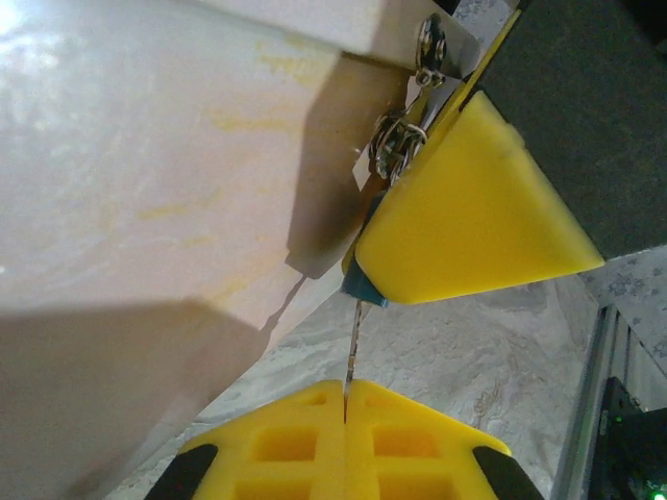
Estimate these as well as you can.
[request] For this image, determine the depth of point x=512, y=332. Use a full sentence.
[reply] From where the picture was taken, point x=512, y=332 is about 39.9 centimeters away.
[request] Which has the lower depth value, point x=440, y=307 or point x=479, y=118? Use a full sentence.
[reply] Between point x=440, y=307 and point x=479, y=118, the one that comes first in depth is point x=479, y=118.
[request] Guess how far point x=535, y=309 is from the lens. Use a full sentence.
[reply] The camera depth at point x=535, y=309 is 46.1 centimeters.
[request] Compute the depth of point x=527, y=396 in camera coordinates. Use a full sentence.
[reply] The camera sees point x=527, y=396 at a depth of 35.9 centimeters.
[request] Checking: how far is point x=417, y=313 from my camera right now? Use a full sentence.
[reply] The photo places point x=417, y=313 at a depth of 32.0 centimeters.
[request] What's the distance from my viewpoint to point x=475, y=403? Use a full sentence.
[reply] The photo places point x=475, y=403 at a depth of 30.8 centimeters.
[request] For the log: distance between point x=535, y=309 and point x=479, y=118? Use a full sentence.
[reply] The distance from point x=535, y=309 to point x=479, y=118 is 44.6 centimeters.
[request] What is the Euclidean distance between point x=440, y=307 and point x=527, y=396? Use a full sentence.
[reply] Point x=440, y=307 and point x=527, y=396 sit about 11.7 centimeters from each other.
